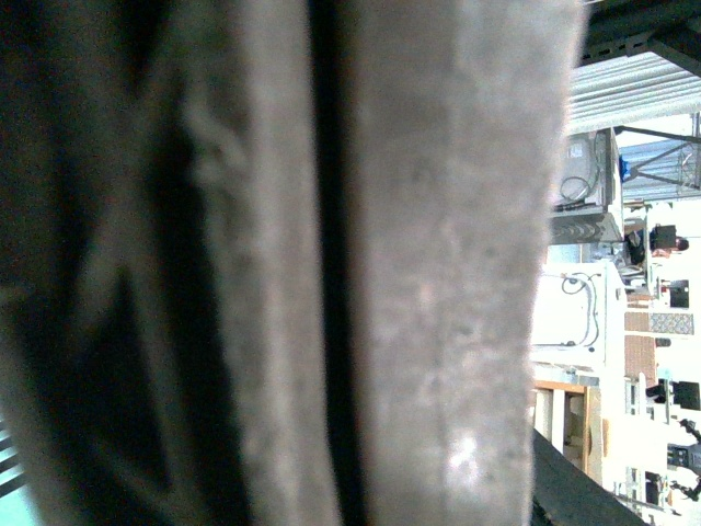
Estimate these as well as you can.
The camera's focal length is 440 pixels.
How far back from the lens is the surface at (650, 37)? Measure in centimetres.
58.5cm

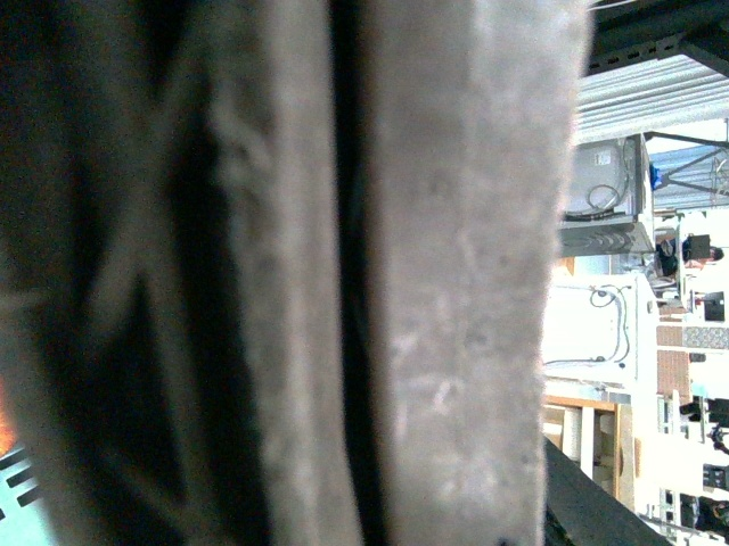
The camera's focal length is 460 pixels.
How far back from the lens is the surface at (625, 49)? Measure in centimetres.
61.5cm

